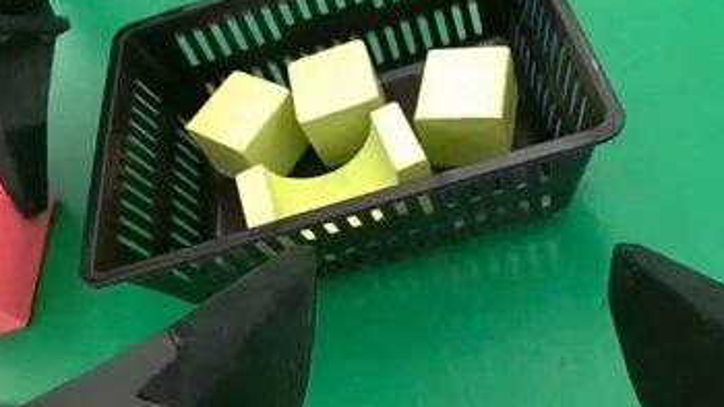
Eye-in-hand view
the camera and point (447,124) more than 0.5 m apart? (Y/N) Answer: N.
